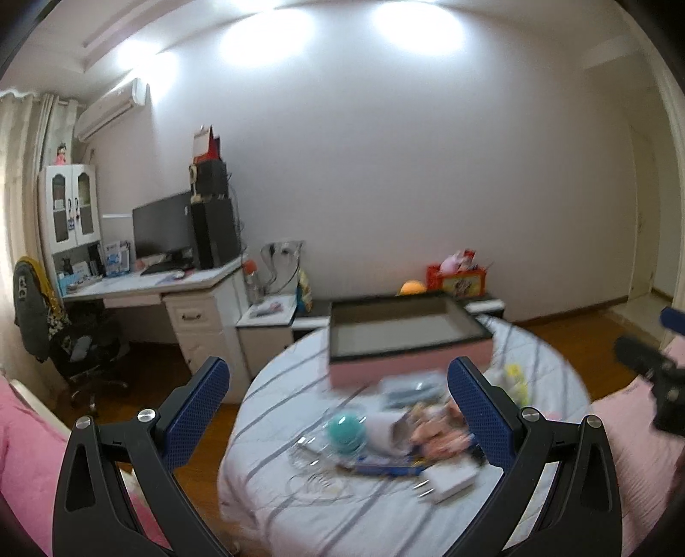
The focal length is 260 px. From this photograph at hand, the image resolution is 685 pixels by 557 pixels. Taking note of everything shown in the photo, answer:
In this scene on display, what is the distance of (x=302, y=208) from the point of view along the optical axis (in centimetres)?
150.3

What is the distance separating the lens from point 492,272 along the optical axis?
158.4cm

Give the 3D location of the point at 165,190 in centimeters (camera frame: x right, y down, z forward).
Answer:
(-118.8, -64.0, 147.6)

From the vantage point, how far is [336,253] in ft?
5.16

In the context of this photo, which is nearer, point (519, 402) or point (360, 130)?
point (519, 402)

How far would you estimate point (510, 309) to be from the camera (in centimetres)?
165.4

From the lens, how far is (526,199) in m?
1.43

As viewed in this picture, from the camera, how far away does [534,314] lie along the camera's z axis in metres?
1.67

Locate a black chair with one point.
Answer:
(81,343)

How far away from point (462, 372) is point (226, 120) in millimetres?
1806

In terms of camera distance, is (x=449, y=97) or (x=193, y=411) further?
(x=449, y=97)

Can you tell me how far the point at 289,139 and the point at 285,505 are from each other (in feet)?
5.31

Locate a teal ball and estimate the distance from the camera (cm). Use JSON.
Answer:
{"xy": [347, 431], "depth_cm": 27.5}

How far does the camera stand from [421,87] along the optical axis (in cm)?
126.3

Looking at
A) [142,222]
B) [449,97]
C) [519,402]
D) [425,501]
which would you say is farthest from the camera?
[142,222]

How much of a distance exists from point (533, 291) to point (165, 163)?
9.384ft

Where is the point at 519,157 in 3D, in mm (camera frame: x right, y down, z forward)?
(1279, -865, 1352)

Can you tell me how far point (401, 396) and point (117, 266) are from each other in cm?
224.1

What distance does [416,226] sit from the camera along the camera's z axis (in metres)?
1.52
